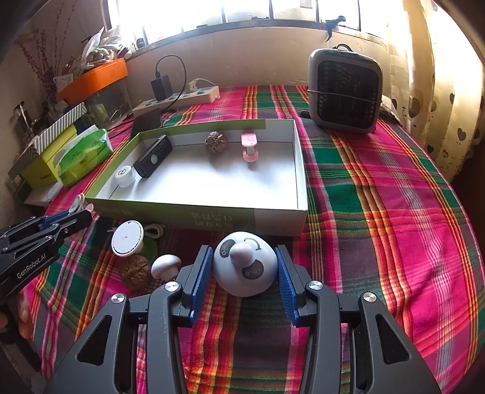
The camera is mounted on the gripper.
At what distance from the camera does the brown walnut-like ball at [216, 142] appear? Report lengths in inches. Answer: 8.6 inches, roughly.
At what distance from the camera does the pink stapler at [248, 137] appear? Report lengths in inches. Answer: 8.4 inches, roughly.
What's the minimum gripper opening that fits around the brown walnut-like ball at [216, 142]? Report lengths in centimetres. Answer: I'd estimate 2.7 centimetres.
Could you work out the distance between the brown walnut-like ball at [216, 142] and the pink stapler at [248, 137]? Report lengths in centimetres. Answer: Close to 4.0 centimetres.
